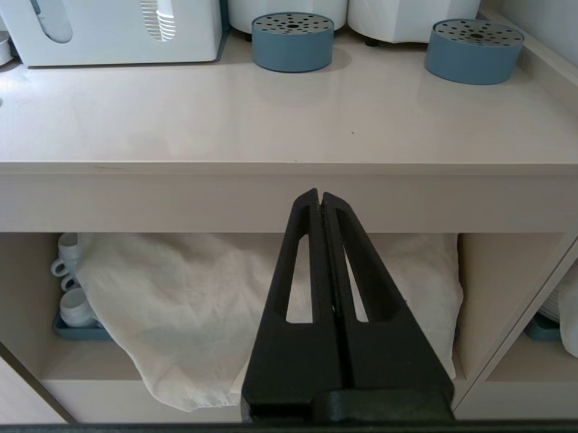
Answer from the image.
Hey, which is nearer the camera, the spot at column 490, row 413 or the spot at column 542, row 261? spot at column 542, row 261
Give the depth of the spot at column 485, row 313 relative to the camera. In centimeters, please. 66.0
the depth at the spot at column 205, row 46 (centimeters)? 55.6
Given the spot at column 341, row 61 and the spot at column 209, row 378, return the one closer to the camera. spot at column 341, row 61
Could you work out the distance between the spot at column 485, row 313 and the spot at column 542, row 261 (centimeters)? 18.2
